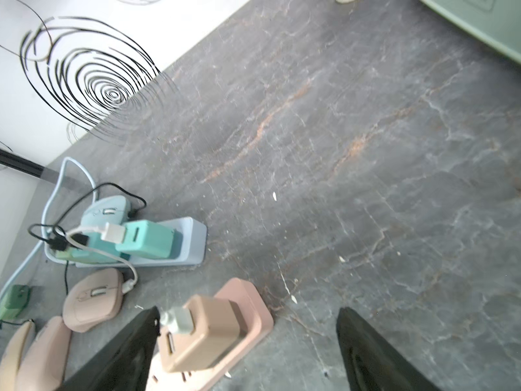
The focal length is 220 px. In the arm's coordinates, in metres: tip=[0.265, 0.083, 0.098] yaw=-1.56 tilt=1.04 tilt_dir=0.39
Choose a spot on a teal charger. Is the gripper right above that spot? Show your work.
Teal charger: pixel (148, 238)
Going straight down, the gripper lands at: (314, 317)
Gap right in the picture ≈ -0.118 m
Gap up in the picture ≈ 0.056 m
Picture right, in the arm's axes = (cos(yaw), sin(yaw)) = (cos(-1.56), sin(-1.56)) = (0.011, -1.000)
Picture up, in the arm's axes = (-sin(yaw), cos(yaw)) = (1.000, 0.011)
Move = gap right × picture right + gap up × picture up = -0.118 × (0.011, -1.000) + 0.056 × (1.000, 0.011) = (0.055, 0.119) m
New position = tip + move = (0.265, 0.083) + (0.055, 0.119) = (0.320, 0.202) m
Length of the move = √(0.055² + 0.119²) = 0.131 m
Lined up (within 0.02 m)? 0.131 ≥ 0.02, so no
